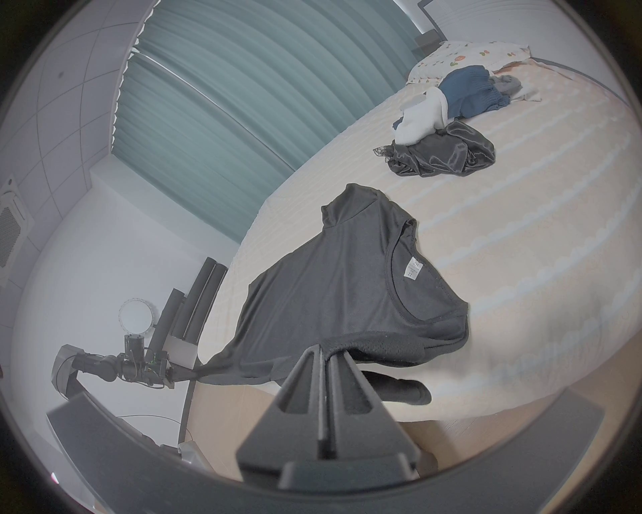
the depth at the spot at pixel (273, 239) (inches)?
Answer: 30.2
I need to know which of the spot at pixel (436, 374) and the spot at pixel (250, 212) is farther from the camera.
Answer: spot at pixel (250, 212)
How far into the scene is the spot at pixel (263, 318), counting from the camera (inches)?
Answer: 18.0
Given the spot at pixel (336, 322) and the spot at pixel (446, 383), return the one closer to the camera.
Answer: spot at pixel (446, 383)
